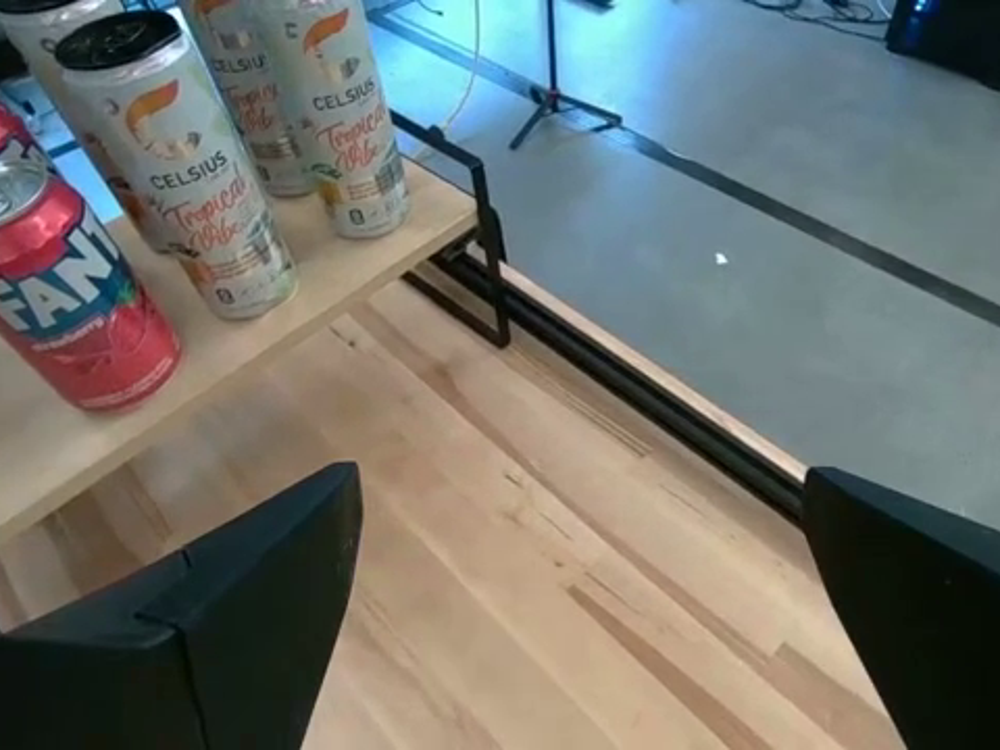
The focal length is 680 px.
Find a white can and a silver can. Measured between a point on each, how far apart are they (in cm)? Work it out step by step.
White can: pixel (317, 34), depth ≈ 33.8 cm
Silver can: pixel (257, 90), depth ≈ 41.4 cm
Difference across the image ≈ 6.2 cm
Depth difference = 41.4 − 33.8 = 7.6 cm
Straight-line distance = √(difference across the image² + depth difference²) = √(6.2² + 7.6²) = 9.8 cm
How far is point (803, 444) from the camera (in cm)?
149.4
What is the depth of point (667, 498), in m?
0.473
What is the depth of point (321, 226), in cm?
45.2
